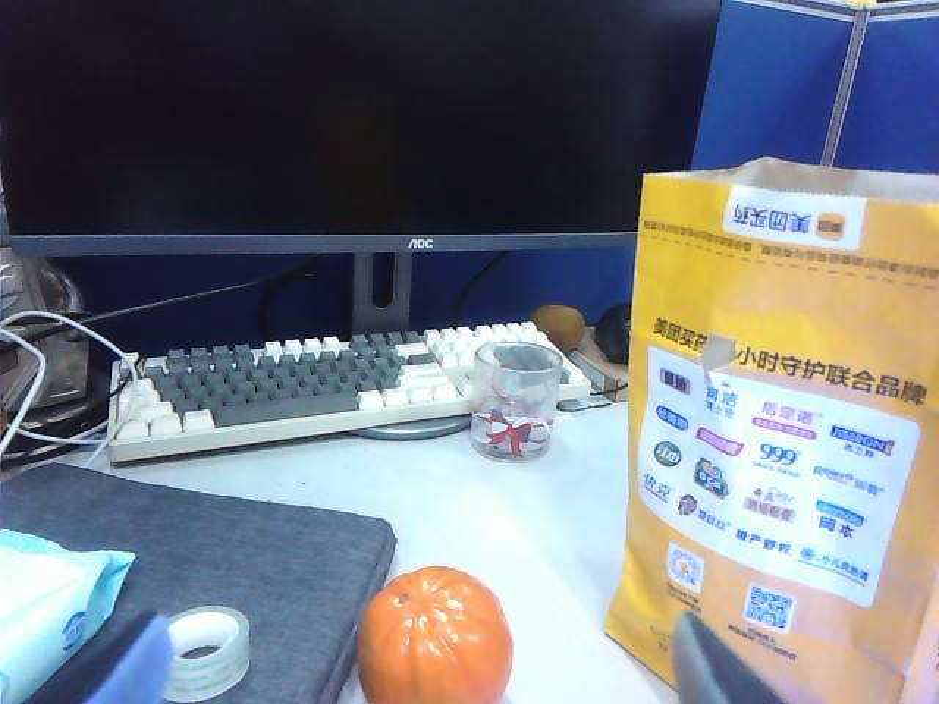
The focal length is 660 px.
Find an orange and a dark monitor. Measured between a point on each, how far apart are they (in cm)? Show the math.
Orange: pixel (433, 640), depth ≈ 30.5 cm
Dark monitor: pixel (339, 126), depth ≈ 53.7 cm
Difference across the image ≈ 32.7 cm
Depth difference = 53.7 - 30.5 = 23.2 cm
Straight-line distance = sqrt(difference across the image^2 + depth difference^2) = sqrt(32.7^2 + 23.2^2) = 40.1 cm
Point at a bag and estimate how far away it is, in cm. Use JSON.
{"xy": [787, 439], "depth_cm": 27.2}
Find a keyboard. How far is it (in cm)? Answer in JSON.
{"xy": [323, 386], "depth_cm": 60.7}
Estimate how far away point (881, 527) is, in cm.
25.9
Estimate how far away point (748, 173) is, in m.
0.335
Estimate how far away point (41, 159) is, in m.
0.460
